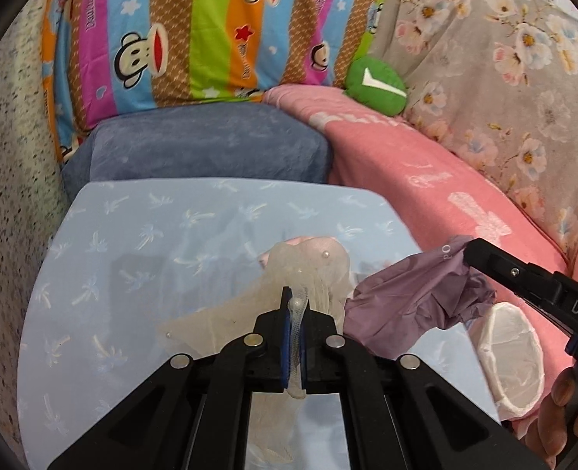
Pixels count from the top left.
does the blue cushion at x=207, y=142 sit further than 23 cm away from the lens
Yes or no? Yes.
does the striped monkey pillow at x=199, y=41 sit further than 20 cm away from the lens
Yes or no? Yes.
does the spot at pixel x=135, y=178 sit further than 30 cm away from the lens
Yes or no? Yes.
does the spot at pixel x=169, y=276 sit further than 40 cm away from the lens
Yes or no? No.
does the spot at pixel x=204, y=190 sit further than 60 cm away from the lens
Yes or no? No.
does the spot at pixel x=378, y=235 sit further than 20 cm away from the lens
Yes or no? Yes.
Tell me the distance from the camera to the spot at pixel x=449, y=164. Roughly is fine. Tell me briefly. Roughly 73 cm from the viewpoint.
